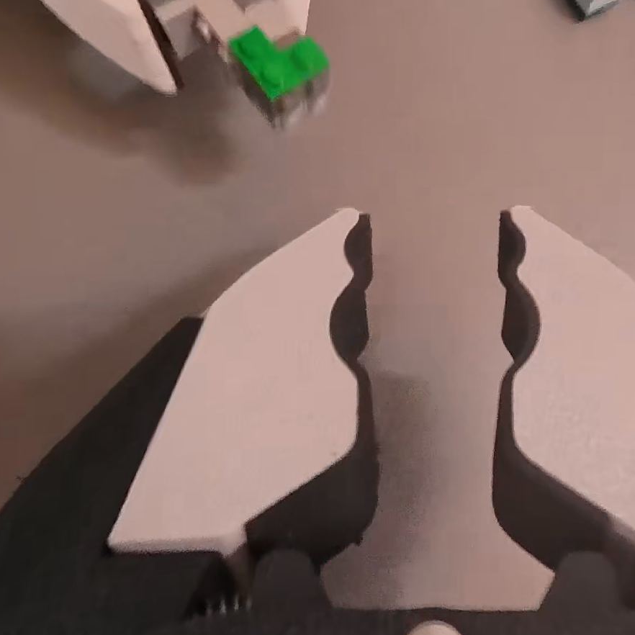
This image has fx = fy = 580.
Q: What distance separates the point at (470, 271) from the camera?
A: 7.4 in
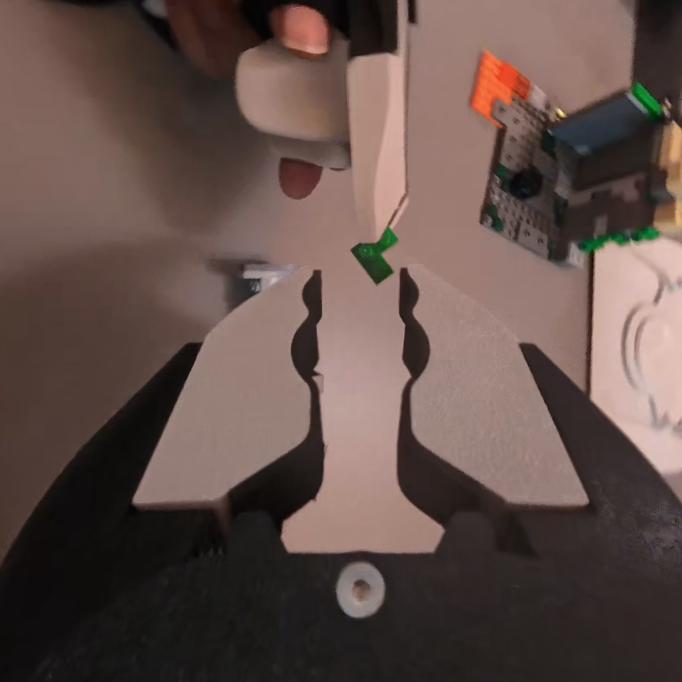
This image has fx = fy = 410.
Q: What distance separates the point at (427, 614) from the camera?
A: 2.0 in
